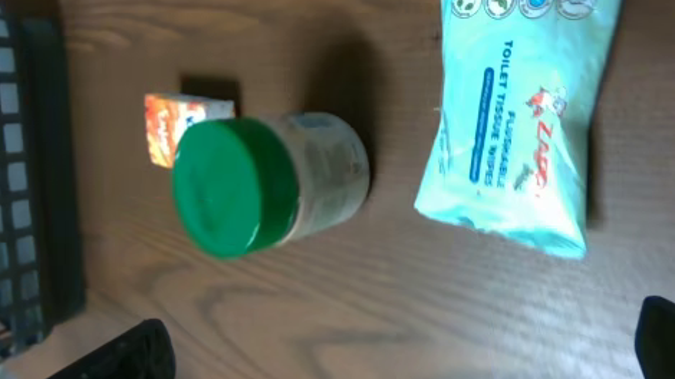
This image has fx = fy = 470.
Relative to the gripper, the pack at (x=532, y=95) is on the right.
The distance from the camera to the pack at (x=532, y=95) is 18.2cm.
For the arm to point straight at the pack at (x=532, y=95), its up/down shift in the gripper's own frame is 2.5cm up.
